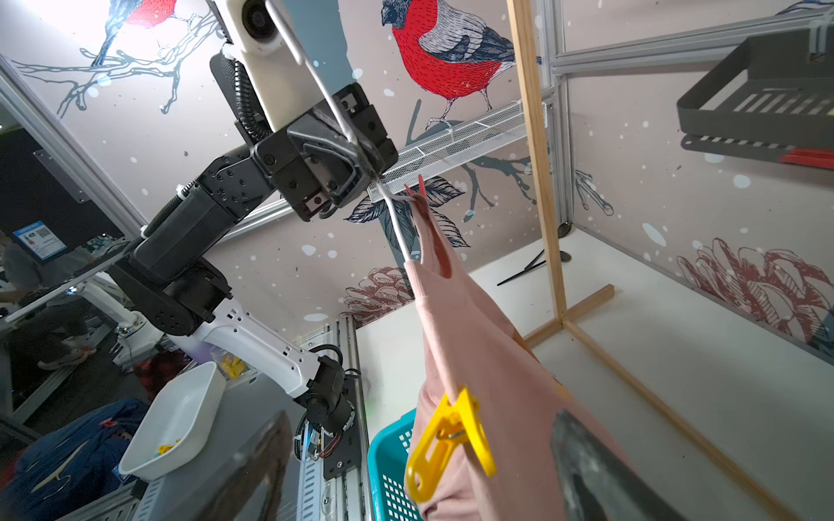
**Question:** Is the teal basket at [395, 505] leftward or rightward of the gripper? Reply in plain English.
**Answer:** To reach the teal basket at [395, 505], the hand has to go left.

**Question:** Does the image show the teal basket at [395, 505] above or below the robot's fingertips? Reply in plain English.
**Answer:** In the image, the teal basket at [395, 505] is below the robot's fingertips.

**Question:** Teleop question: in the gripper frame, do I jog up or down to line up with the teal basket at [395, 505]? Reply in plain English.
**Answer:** In the tool frame, the vertical direction toward the teal basket at [395, 505] is down.

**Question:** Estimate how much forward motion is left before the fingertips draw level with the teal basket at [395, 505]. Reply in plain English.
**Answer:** The approach depth from the fingertips to the teal basket at [395, 505] is about 155 millimeters.

